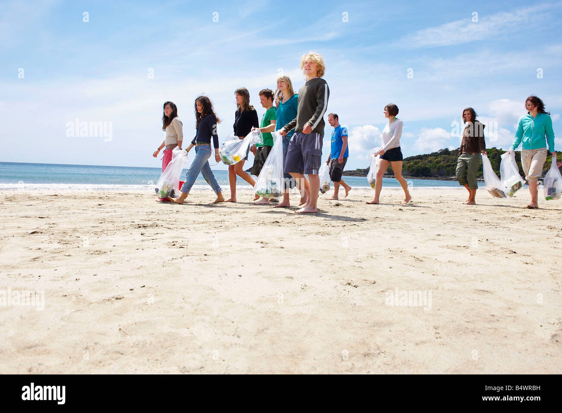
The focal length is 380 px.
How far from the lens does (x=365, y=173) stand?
196 feet

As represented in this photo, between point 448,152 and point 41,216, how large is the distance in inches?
2248

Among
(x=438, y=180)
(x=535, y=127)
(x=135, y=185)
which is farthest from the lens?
(x=438, y=180)

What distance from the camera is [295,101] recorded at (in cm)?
548

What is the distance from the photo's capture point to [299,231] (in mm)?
3639

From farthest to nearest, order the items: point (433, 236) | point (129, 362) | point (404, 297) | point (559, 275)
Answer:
point (433, 236) → point (559, 275) → point (404, 297) → point (129, 362)

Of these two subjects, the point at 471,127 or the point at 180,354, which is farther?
the point at 471,127

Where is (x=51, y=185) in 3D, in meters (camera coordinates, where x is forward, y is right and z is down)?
(13.45, -8.11, -0.74)

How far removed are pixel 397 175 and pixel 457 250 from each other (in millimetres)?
4302

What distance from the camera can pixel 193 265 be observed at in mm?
2391

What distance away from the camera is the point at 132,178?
116 ft

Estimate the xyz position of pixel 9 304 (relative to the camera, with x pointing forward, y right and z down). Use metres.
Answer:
(1.76, -1.25, 0.45)

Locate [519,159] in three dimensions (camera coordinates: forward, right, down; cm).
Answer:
(2584, 1620, -316)

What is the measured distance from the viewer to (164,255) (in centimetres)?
262

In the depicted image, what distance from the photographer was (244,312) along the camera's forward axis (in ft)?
5.71

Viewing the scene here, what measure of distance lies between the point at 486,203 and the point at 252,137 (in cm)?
528

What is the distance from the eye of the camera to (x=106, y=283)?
2047mm

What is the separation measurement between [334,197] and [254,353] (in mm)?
6794

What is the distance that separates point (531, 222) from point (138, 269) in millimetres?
4794

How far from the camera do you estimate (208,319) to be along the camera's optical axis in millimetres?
1666

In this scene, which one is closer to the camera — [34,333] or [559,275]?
[34,333]

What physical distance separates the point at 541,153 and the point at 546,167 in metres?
6.61
